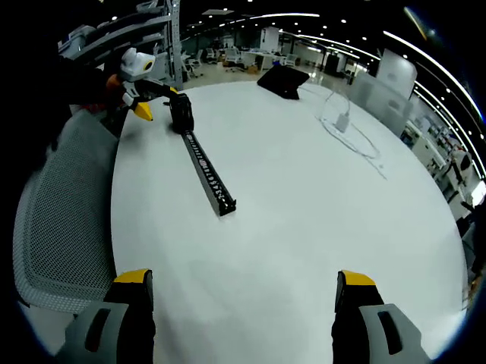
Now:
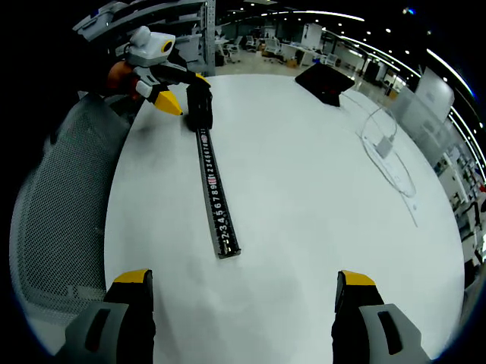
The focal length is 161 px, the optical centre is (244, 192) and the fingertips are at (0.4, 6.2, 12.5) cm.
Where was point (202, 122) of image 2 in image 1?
[185, 126]
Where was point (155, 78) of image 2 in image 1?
[136, 91]
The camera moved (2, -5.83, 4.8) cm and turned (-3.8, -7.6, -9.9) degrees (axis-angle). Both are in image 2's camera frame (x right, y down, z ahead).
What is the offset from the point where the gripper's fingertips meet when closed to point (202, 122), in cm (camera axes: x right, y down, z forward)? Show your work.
Match in image 1: (185, 126)
Lens distortion: too large to triangulate
Estimated depth: about 27.9 cm
Right of the camera: about -8.1 cm
Down from the camera: about -13.5 cm
Offset = (right, down, depth) - fingertips = (-8.1, -13.5, 27.9) - (0.4, 6.2, 12.5) = (-8.5, -19.7, 15.4) cm
Between the fingers? no
